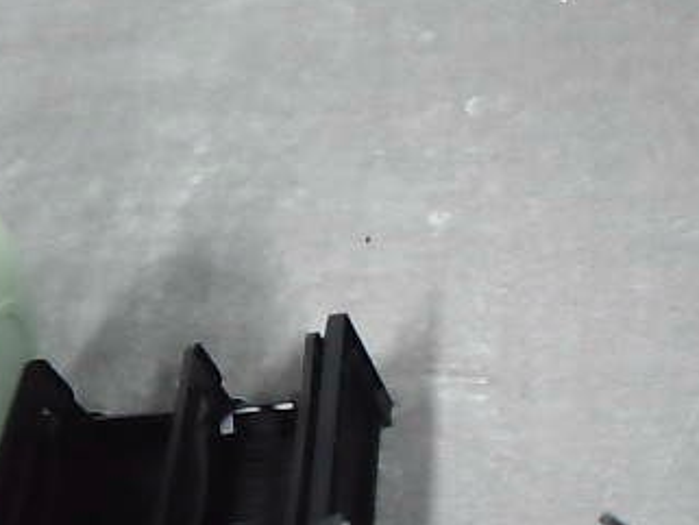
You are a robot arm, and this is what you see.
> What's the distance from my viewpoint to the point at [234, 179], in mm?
About 587 millimeters from the camera.
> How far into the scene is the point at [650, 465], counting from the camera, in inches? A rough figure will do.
About 16 inches.
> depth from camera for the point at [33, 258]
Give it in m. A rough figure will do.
Roughly 0.59 meters.
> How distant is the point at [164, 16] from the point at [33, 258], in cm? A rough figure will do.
approx 20 centimeters
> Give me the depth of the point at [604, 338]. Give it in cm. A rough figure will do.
I'd say 45 centimeters.
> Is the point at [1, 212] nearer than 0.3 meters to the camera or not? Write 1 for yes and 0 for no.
0
